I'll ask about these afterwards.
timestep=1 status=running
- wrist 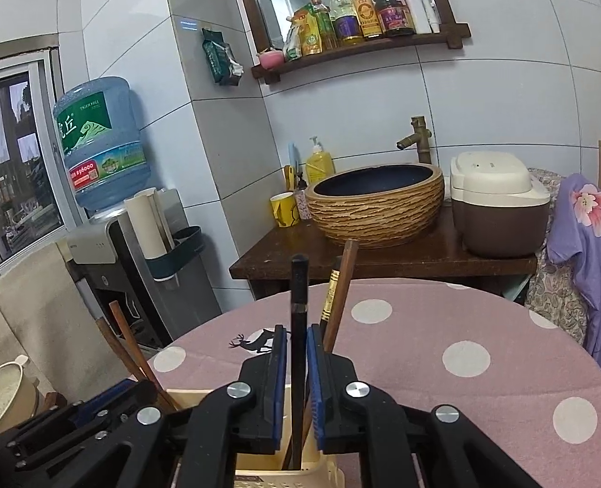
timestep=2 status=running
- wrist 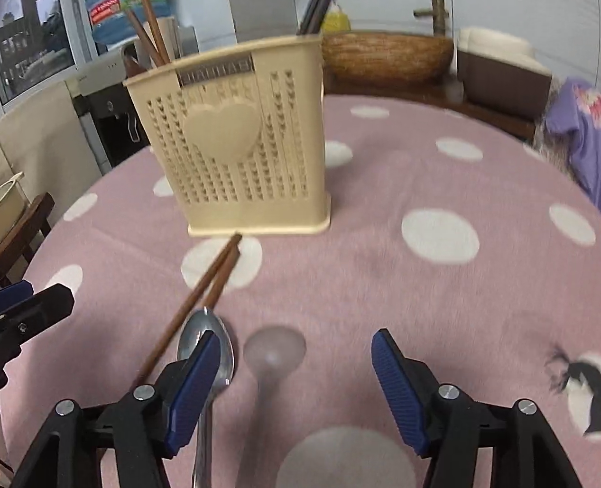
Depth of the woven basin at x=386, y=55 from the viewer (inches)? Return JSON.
{"estimate_in": 21.8}
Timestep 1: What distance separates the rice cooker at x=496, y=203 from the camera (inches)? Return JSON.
{"estimate_in": 17.6}
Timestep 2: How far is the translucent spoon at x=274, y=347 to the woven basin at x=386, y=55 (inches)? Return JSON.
{"estimate_in": 26.3}
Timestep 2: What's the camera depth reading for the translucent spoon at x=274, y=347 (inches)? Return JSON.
{"estimate_in": 6.8}
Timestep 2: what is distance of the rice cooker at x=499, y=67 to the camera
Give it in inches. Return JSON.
{"estimate_in": 15.7}
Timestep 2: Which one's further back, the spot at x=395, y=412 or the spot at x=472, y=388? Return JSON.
{"estimate": "spot at x=472, y=388"}
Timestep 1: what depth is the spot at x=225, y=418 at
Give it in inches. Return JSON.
{"estimate_in": 2.4}
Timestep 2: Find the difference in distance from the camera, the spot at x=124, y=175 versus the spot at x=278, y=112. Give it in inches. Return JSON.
{"estimate_in": 9.4}
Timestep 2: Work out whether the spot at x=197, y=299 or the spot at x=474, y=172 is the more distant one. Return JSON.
{"estimate": "spot at x=474, y=172"}
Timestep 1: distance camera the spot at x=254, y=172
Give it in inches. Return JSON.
{"estimate_in": 37.7}
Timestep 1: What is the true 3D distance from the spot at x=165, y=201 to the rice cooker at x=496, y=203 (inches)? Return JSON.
{"estimate_in": 33.6}
